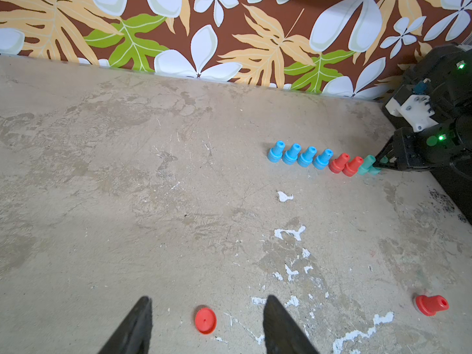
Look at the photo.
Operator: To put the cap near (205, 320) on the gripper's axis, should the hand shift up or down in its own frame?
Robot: You'd move down.
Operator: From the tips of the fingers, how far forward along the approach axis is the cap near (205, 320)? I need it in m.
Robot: 0.107 m in the pointing direction.
